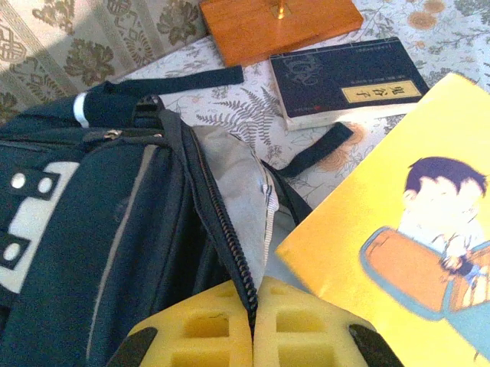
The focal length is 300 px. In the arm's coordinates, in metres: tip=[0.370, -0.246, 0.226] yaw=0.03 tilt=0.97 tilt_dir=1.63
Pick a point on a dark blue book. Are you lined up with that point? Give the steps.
Dark blue book: at (344, 76)
Going straight down, the gripper lands at: (265, 330)
Gap right in the image: about 0.116 m
Gap up in the image: about 0.295 m
Image right, in the arm's axes = (cos(yaw), sin(yaw)) = (cos(0.03), sin(0.03)) = (1.000, 0.030)
Image up, in the arm's axes = (-sin(yaw), cos(yaw)) = (-0.030, 1.000)
Move = gap right * image right + gap up * image up = 0.116 * (1.000, 0.030) + 0.295 * (-0.030, 1.000) = (0.107, 0.298) m
New position = tip + move = (0.370, -0.246) + (0.107, 0.298) = (0.477, 0.052) m
Length of the move = sqrt(0.107^2 + 0.298^2) = 0.317 m
Lined up (within 0.02 m)? 0.317 >= 0.02, so no
